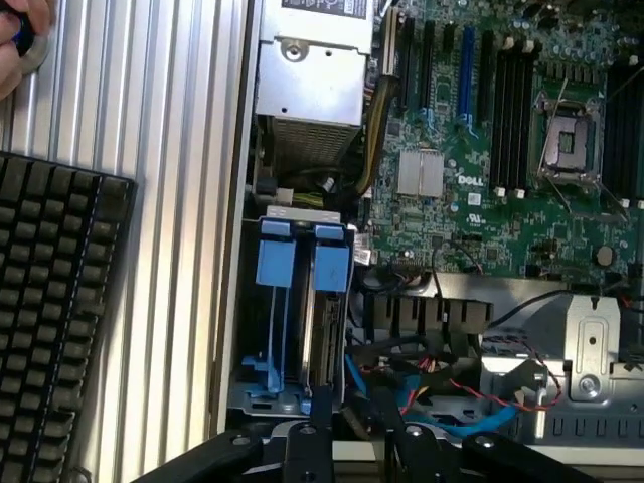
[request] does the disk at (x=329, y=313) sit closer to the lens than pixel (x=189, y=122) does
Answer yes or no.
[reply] Yes.
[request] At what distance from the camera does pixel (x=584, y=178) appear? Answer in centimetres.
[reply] 39.6
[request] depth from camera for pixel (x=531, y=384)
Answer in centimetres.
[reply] 25.4
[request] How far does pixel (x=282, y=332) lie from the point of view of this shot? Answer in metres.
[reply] 0.270
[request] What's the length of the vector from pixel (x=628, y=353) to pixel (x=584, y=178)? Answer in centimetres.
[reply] 17.4
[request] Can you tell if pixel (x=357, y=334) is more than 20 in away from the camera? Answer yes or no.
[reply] No.
